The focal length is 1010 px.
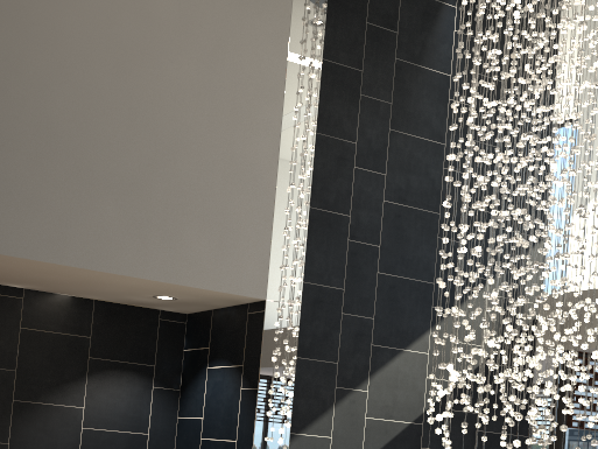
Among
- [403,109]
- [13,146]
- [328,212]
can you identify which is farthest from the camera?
[403,109]

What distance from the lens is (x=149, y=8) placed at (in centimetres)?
713

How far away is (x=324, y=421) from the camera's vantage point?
24.2 feet

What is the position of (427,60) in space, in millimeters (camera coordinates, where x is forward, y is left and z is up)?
(8388, -988, 1254)

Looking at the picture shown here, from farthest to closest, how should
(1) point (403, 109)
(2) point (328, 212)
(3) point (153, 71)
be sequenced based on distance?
1. (1) point (403, 109)
2. (2) point (328, 212)
3. (3) point (153, 71)

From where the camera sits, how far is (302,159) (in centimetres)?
762

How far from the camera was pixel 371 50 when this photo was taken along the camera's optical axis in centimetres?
810

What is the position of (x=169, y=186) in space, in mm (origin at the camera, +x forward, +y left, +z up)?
(6998, 891, 258)

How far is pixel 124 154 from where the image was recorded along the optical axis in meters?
6.85

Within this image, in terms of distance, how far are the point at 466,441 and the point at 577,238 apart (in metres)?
1.95

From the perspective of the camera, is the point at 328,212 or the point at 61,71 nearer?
the point at 61,71

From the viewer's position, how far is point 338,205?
7.74 meters

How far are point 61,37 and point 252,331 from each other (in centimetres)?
241

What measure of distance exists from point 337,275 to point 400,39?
1.96 metres

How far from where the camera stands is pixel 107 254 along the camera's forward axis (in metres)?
6.67

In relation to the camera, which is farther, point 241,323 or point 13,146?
point 241,323

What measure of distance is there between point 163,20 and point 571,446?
4870 mm

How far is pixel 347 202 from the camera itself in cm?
778

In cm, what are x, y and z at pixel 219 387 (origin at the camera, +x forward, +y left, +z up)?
(762, 60, -124)

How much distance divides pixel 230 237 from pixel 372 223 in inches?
49.2

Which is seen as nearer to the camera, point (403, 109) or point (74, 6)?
point (74, 6)

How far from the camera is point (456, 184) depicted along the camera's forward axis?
7102mm

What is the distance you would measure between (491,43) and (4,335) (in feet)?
15.1
